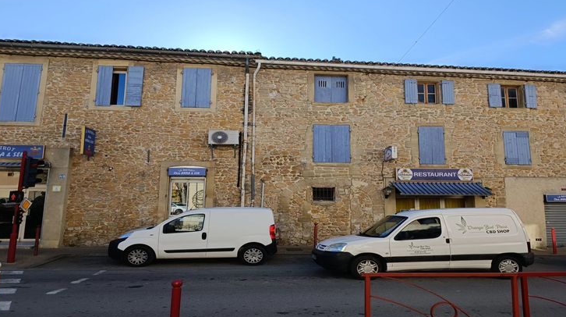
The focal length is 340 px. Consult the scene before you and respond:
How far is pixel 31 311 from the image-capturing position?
16.0ft

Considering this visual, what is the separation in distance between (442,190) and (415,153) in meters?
1.70

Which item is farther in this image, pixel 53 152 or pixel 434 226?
pixel 53 152

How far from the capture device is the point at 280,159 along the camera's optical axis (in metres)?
12.7

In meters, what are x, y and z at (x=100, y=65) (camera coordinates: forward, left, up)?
(12.47, 6.69, 3.38)

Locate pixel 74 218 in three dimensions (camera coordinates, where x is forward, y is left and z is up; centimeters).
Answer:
(1170, 717, -205)

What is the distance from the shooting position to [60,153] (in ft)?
38.2

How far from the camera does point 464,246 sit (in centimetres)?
713

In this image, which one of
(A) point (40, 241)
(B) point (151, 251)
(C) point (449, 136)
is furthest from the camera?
(C) point (449, 136)

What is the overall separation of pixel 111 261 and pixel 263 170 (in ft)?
18.6

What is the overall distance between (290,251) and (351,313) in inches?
245

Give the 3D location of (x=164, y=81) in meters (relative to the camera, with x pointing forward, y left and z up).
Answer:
(12.66, 4.42, 2.86)

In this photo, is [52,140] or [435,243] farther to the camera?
[52,140]

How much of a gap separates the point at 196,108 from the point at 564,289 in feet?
37.5

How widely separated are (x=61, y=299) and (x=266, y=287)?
338 cm

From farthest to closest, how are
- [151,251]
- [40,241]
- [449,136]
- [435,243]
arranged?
[449,136]
[40,241]
[151,251]
[435,243]

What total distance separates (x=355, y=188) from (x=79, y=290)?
30.4ft

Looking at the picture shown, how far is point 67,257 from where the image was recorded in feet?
32.5

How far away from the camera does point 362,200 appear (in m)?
12.6

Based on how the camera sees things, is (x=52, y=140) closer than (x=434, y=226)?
No

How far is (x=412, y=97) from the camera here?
13430 mm

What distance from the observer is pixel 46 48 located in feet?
39.9

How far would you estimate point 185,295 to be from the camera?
18.9 ft
